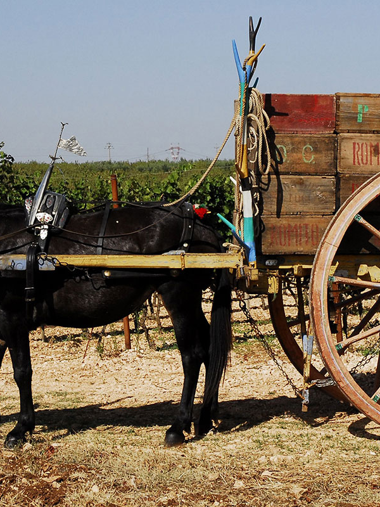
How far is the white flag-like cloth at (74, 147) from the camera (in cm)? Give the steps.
Opposite edges: (58, 144), (87, 154)
Physical span ≈ 25.1 cm
Apparent span = √((87 - 58)² + (154 - 144)²) = 31 px
Focal length ≈ 700 px
Depth = focal length × physical span / apparent span = 700 × 25.1 / 31 = 566.8 cm
